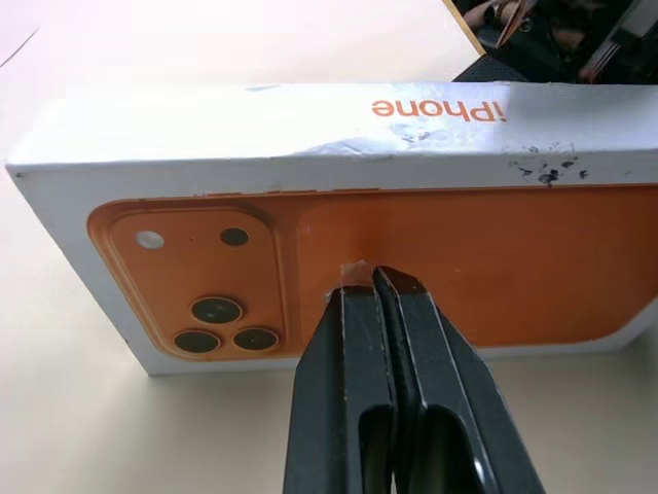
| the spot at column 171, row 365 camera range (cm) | 13.7 |
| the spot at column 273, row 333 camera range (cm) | 12.1 |
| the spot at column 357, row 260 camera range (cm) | 10.1 |
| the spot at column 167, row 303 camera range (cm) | 10.8 |
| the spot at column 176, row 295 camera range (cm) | 10.6 |
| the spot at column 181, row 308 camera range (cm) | 11.1 |
